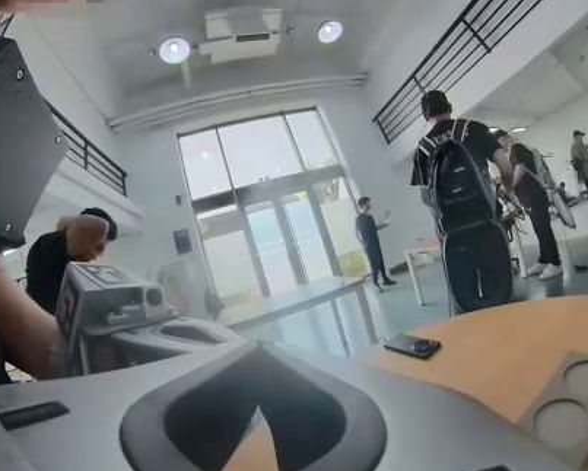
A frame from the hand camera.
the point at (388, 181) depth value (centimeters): 632.6
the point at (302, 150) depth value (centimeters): 624.6
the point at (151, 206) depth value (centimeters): 470.8
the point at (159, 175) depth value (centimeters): 487.9
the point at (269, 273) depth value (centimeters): 559.6
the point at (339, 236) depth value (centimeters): 615.9
